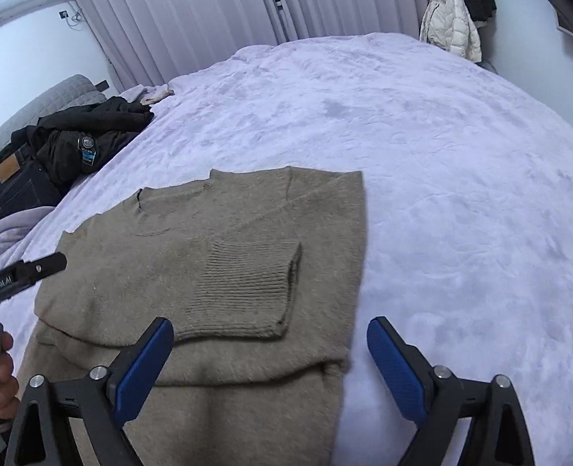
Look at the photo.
Who's closer to the camera, the surface at (462, 253) or the surface at (478, 318)? Reply in plain English. -> The nearer one is the surface at (478, 318).
What's the straight distance from the surface at (286, 206) over to the surface at (251, 319)? Report lengths in meters. Reply in plain English. -> roughly 0.100 meters
I'm trying to figure out if the surface at (155, 191) or the surface at (311, 217) is closer to the camera. Which? Reply in plain English. -> The surface at (311, 217) is the nearer one.
How much distance separates the camera from the surface at (144, 407)? Report lengths in meters. Reply in plain English. -> Around 0.120 meters.
Give me the depth of the surface at (286, 206). Report lengths in meters. Reply in plain English. -> It's 0.205 meters away.
Can you tell how far the surface at (251, 319) is from the camera? Report lengths in meters. Reply in plain English. -> Estimated at 0.140 meters.
What's the spatial distance between the surface at (462, 253) and the surface at (478, 318)? Report lengths in meters. Reply in plain English. -> Just about 0.050 meters.
